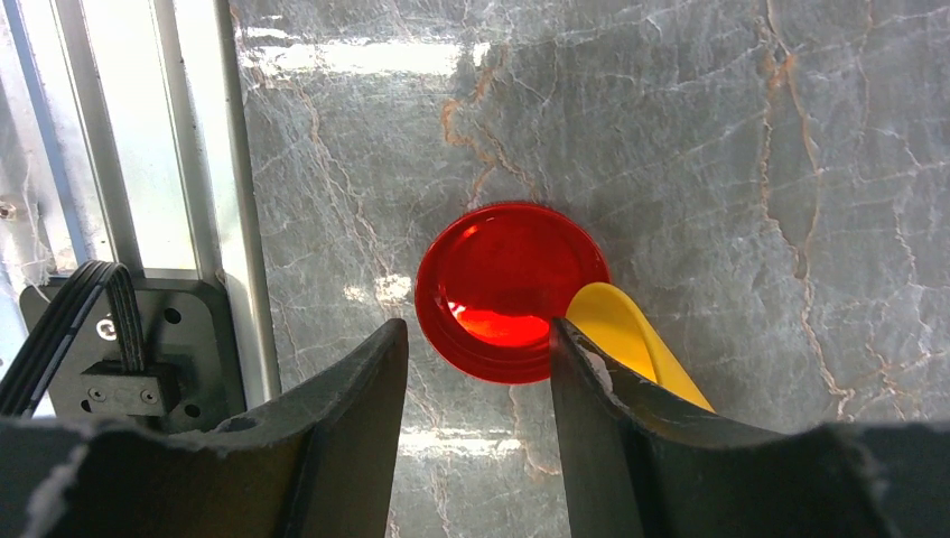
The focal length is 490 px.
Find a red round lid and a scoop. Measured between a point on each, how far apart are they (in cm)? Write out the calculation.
Red round lid: at (509, 262), depth ≈ 16.5 cm
Scoop: at (605, 314), depth ≈ 15.2 cm
Offset across the image ≈ 3.4 cm
Depth offset = 16.5 - 15.2 = 1.3 cm
Distance = √(offset across the image² + depth offset²) = √(3.4² + 1.3²) = 3.6 cm
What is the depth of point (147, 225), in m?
0.168
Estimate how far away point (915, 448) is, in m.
0.033
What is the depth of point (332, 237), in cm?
16.8
